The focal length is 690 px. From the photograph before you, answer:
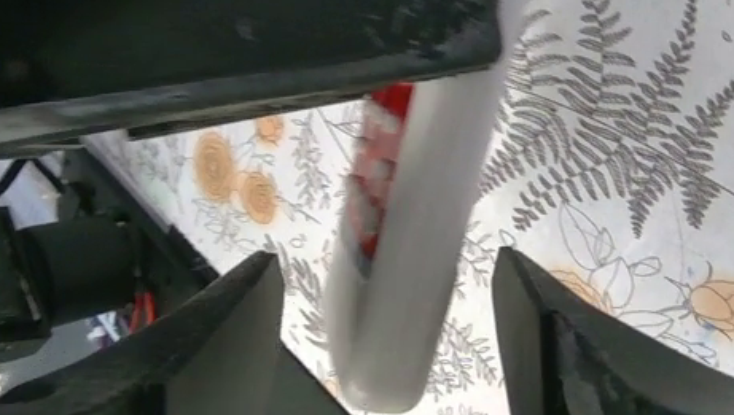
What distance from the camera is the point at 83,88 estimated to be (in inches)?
3.84

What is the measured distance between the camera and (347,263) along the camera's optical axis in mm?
141

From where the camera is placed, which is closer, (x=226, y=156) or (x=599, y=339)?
(x=599, y=339)

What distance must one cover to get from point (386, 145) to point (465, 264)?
0.503 ft

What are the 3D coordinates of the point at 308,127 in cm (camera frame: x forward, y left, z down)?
(32.6, 2.8, -3.8)

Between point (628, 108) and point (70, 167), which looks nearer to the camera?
point (628, 108)

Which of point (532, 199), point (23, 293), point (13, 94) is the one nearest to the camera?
point (13, 94)

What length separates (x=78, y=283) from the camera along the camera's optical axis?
1.332 feet

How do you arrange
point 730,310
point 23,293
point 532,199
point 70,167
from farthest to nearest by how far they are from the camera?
point 70,167 → point 23,293 → point 532,199 → point 730,310

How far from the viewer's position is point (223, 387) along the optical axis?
0.098 meters

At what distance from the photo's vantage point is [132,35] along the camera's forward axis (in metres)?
0.101

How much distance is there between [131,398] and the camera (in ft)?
0.243

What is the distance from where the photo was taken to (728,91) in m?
0.198

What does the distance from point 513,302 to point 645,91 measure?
125 mm

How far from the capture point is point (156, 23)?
101 millimetres

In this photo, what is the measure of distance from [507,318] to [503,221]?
134 mm

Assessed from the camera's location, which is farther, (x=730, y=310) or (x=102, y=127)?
(x=730, y=310)

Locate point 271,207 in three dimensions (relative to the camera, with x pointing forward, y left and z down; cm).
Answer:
(35.5, 4.9, 0.0)

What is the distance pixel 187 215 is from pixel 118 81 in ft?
1.051

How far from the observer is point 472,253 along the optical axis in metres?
0.272

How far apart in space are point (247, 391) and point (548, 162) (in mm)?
161

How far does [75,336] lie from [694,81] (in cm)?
46.0

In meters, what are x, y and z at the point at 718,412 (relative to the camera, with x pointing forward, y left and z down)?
(0.063, -0.033, 0.019)
